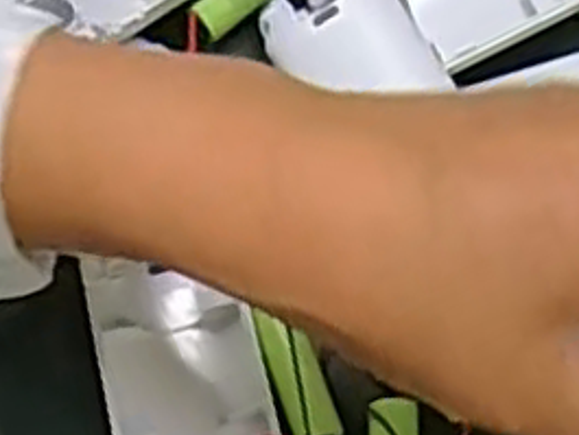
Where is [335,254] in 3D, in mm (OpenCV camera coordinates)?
(9, 7, 262)

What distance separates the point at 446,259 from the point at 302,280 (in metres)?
0.030

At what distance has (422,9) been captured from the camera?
0.430 meters

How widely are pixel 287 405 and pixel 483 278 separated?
0.383 feet

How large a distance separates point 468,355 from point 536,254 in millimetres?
26

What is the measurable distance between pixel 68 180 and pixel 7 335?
0.456ft

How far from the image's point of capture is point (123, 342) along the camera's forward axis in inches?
15.22

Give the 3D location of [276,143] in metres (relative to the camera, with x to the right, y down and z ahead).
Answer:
(-0.003, -0.015, 0.267)

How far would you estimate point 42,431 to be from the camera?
1.256ft

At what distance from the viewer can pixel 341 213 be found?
262 millimetres

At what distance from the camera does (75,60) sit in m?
0.280

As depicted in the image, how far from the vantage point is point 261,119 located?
271mm

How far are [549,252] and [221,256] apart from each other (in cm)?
6.7

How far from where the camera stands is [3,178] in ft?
0.888

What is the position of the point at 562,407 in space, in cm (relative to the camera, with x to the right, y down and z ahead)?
(5.9, 4.1, 27.4)

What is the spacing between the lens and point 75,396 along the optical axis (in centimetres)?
38.4

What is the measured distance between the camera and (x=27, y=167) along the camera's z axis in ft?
0.882
